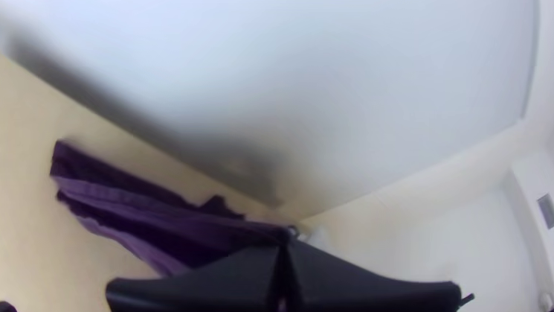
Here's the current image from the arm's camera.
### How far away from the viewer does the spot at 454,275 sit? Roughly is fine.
1.42 metres

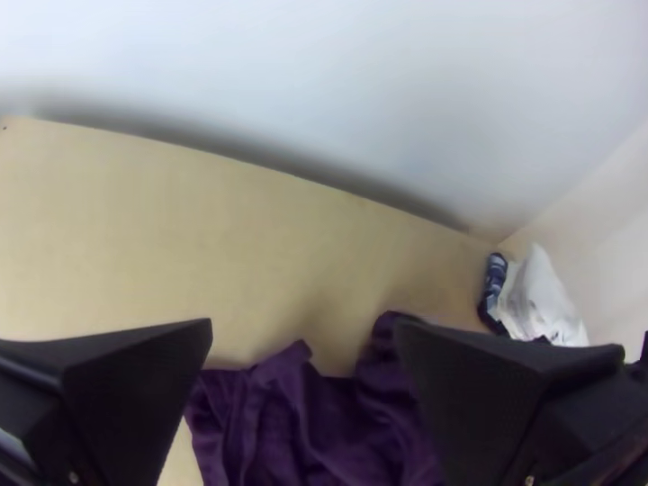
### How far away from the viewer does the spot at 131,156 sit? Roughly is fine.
0.33 metres

